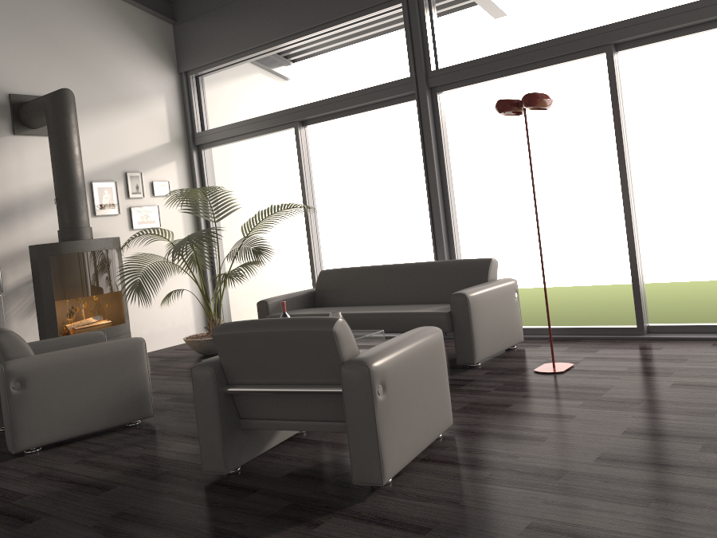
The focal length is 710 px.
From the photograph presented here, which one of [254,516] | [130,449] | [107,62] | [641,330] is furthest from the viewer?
[107,62]

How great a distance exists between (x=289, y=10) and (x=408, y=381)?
4983 mm

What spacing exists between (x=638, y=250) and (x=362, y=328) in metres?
2.18

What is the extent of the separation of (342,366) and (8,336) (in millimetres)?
2330

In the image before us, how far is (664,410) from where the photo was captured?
11.5 ft

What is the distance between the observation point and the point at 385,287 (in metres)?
6.06

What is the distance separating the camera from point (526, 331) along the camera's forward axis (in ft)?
19.4

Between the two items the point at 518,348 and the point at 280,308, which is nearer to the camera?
the point at 518,348

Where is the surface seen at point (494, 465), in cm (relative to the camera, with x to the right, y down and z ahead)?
(58, 83, 305)

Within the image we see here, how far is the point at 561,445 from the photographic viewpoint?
3.19 metres

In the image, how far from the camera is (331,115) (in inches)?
275

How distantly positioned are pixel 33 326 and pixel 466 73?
457 centimetres

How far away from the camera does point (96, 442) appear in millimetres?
4189

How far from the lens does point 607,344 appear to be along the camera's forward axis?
5.23 m

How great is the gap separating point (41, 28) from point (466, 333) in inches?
201

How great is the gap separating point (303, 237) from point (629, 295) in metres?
4.24

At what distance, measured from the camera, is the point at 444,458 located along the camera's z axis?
3.21 m

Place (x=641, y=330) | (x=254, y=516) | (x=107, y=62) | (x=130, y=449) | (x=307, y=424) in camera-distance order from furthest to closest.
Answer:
(x=107, y=62)
(x=641, y=330)
(x=130, y=449)
(x=307, y=424)
(x=254, y=516)

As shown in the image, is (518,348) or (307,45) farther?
(307,45)

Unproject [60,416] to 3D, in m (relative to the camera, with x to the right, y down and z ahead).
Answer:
(-1.73, 0.85, 4.18)

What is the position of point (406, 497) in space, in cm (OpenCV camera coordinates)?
(19, 89, 282)

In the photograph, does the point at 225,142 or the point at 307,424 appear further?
the point at 225,142

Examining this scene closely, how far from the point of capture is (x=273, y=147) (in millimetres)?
9249
